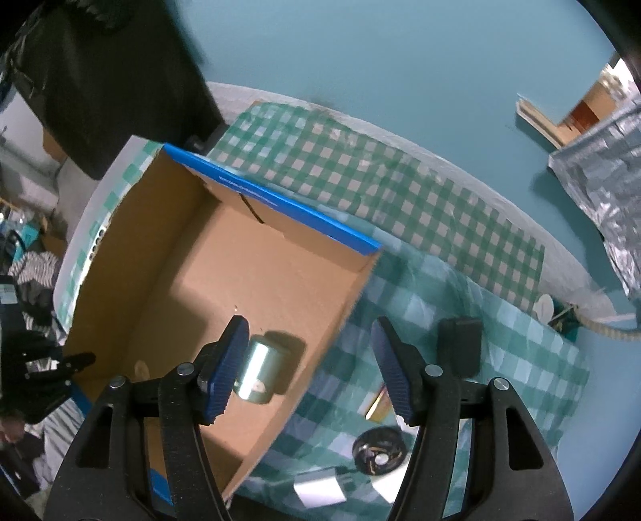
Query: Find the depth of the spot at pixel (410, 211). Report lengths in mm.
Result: about 614 millimetres
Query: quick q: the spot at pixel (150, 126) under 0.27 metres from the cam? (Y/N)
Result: N
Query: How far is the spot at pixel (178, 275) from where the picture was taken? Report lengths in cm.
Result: about 27.7 centimetres
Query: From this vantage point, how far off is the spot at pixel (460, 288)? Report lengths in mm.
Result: about 251 millimetres
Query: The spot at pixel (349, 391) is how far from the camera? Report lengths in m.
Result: about 0.237 metres
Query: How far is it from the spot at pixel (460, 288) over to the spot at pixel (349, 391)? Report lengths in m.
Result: about 0.173 metres
